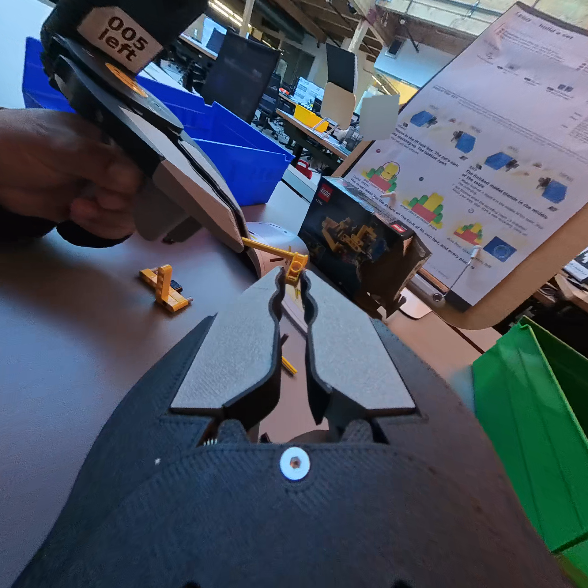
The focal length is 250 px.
<question>What's the depth of the spot at pixel column 217, row 447 in this frame? Answer in a sentence.</question>
<answer>Its depth is about 0.052 m.</answer>
<question>How far does the spot at pixel column 296, row 395 lie from the point of view of this shot? Tell me briefly.</question>
<answer>0.219 m from the camera.</answer>
<question>Ranking the spot at pixel column 46, row 365 and the spot at pixel column 310, row 173 by distance from the camera, which comes out farther? Answer in a sentence.</question>
<answer>That would be the spot at pixel column 310, row 173.</answer>
<question>How far back is the spot at pixel column 145, row 183 relative to the spot at pixel column 246, row 303, as seen by the camera? Tell me briefly.</question>
<answer>Around 0.057 m deeper.</answer>
<question>Quick one: depth of the spot at pixel column 528, row 273? Tell me briefly.</question>
<answer>About 0.326 m.</answer>
